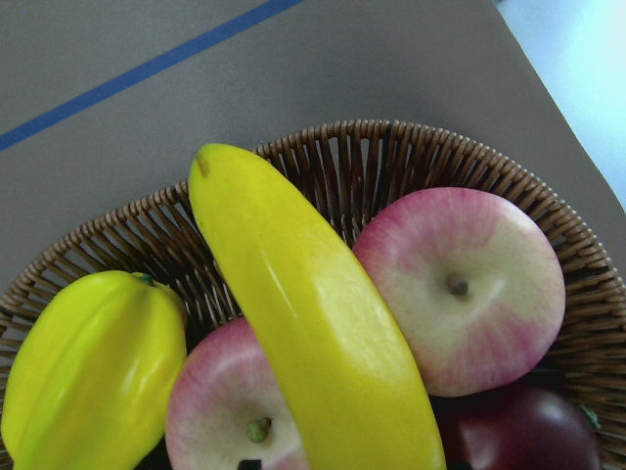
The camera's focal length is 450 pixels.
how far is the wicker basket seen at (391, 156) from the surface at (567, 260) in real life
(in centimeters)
9.1 centimeters
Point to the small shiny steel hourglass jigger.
I can't tell, because I don't see any small shiny steel hourglass jigger.
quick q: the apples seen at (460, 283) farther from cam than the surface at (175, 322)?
no
